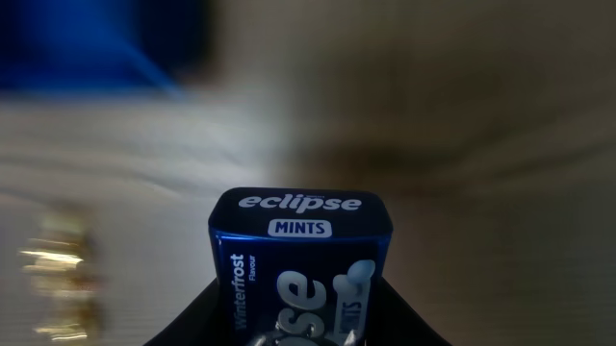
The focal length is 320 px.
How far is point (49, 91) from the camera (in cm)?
17.0
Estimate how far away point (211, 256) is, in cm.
18.7
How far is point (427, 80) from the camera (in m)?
0.168
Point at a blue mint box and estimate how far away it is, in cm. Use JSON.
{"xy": [300, 239], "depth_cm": 6.6}
